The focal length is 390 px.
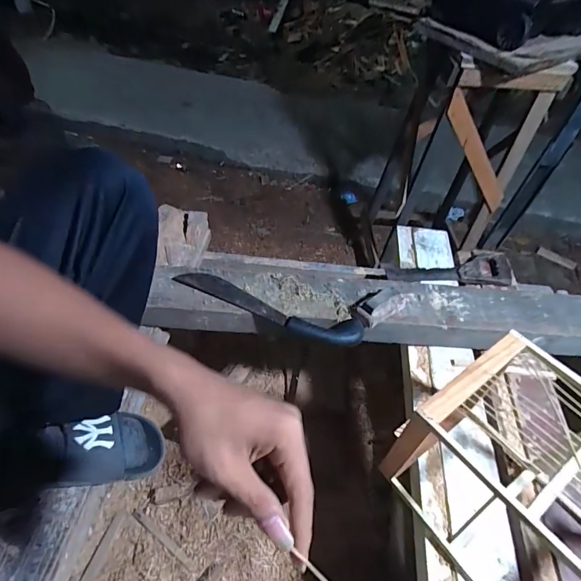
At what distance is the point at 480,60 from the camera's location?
1.20m

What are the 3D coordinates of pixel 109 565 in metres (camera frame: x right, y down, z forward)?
(-0.451, 0.684, 0.918)

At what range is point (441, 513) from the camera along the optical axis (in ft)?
2.00

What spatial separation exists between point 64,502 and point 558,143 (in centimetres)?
211.0

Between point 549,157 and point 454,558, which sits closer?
point 454,558

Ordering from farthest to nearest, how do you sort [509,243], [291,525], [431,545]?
[509,243], [431,545], [291,525]

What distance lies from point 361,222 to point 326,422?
1.28 m

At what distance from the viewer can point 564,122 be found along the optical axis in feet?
5.54

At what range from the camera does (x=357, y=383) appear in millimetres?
1309

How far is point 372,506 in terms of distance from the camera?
975 mm

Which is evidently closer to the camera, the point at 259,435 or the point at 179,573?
the point at 259,435

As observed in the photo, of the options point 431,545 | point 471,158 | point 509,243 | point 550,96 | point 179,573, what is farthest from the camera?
point 509,243

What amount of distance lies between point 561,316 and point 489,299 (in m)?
0.13

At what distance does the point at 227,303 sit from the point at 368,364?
808 millimetres

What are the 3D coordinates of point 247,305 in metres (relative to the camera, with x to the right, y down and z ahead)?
(-0.082, 0.029, 0.737)

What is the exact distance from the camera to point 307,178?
8.045 ft

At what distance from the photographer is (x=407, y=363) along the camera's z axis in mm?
803

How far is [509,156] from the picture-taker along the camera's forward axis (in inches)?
55.69

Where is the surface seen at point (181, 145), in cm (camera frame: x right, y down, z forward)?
(-68.6, -90.2, 246.2)

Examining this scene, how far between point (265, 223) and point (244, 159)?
2.481ft

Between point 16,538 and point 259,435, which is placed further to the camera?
point 16,538

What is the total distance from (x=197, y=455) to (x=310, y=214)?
2047 mm

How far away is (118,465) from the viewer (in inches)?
22.32
